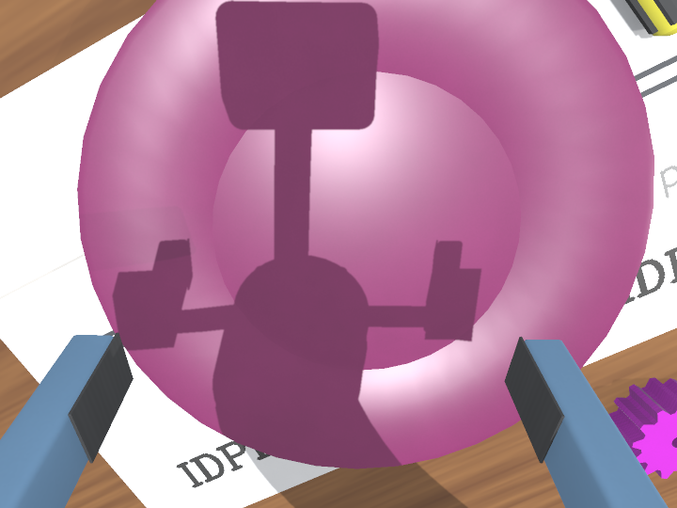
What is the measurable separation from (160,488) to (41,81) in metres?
0.215

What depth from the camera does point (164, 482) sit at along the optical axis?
0.247m

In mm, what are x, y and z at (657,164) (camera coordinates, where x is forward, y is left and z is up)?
(197, -143, 40)

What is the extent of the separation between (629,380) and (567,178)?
0.126 metres

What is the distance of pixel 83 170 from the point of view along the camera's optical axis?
0.572 feet

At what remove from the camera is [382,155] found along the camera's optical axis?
188mm

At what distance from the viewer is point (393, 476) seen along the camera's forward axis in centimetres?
25.3

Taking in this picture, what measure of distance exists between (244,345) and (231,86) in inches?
4.61

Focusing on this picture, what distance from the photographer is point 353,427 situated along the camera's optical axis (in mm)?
224

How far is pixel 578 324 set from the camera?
0.207 metres

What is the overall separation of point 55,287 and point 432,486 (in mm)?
228

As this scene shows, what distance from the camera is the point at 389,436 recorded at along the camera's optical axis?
0.225 metres

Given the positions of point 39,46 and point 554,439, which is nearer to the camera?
point 554,439

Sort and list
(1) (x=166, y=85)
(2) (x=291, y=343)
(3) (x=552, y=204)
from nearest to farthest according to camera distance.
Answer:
(1) (x=166, y=85)
(3) (x=552, y=204)
(2) (x=291, y=343)

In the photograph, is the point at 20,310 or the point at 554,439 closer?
the point at 554,439

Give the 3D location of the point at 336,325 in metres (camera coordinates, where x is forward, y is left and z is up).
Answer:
(0.214, 0.001, -0.035)

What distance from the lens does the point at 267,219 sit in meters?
0.195
